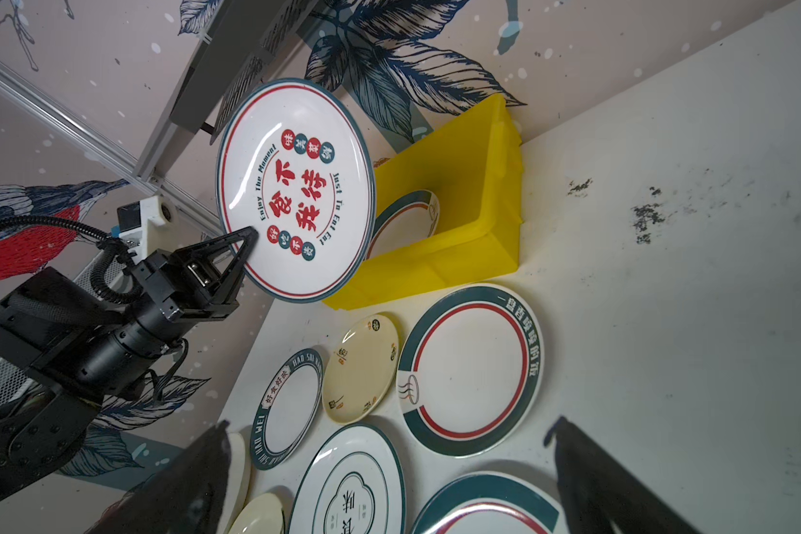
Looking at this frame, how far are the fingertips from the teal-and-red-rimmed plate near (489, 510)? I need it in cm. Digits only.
24.5

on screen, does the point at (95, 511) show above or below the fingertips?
below

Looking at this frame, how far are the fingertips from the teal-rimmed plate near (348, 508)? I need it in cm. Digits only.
35.0

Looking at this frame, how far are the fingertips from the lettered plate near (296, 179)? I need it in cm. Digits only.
28.1

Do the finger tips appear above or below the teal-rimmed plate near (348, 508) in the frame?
above

